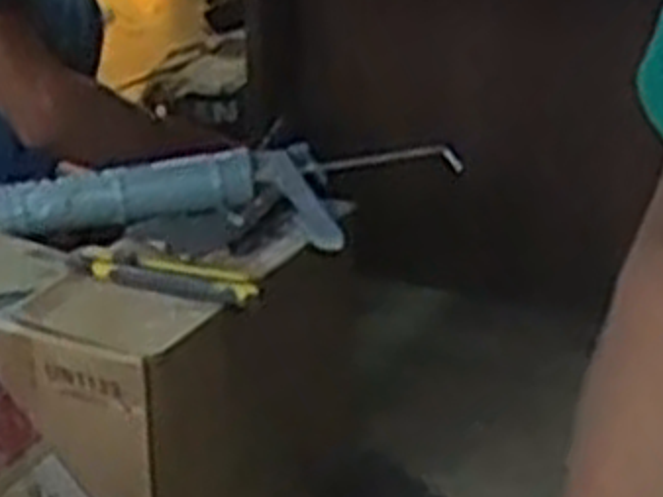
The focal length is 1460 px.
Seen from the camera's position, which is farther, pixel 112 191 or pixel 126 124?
pixel 126 124

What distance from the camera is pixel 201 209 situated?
1278mm

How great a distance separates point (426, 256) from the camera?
1.579 m

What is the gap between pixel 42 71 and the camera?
1314 mm

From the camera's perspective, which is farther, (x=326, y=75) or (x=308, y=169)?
(x=326, y=75)

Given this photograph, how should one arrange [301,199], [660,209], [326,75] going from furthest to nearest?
1. [326,75]
2. [301,199]
3. [660,209]

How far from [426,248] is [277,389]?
0.223 metres

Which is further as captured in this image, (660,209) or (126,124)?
(126,124)

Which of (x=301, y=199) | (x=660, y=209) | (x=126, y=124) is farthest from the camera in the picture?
(x=126, y=124)

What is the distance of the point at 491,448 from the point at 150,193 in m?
0.398

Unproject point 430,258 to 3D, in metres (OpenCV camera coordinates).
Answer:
(0.105, 0.011, 1.579)

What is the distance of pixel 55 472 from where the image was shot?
1.146 metres

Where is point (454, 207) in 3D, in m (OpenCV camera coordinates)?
(0.131, -0.043, 1.588)

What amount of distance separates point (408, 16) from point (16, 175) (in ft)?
1.565

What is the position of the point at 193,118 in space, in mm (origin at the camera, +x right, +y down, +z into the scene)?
(-166, -155, 1757)

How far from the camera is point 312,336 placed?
60.47 inches

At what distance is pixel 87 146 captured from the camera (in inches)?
53.71

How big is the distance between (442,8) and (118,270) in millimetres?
579

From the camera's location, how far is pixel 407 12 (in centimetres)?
156.9

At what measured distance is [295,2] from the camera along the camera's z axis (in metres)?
1.537

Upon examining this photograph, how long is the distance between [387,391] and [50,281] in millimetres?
474

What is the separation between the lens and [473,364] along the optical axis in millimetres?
1518

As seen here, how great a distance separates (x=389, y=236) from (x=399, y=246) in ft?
0.049
